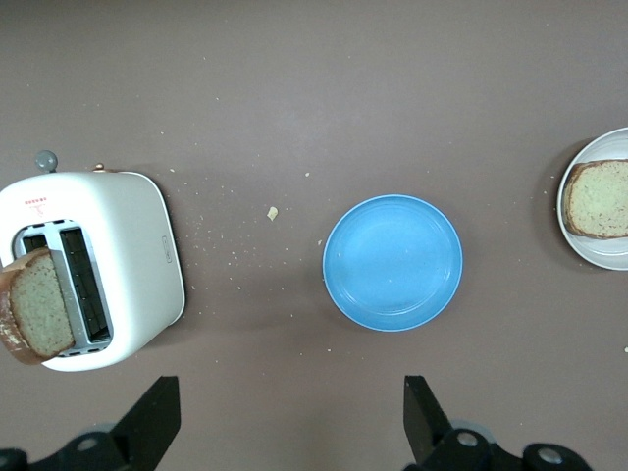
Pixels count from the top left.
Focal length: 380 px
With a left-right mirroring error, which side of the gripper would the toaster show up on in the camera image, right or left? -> Right.
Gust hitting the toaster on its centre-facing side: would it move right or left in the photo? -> Left.
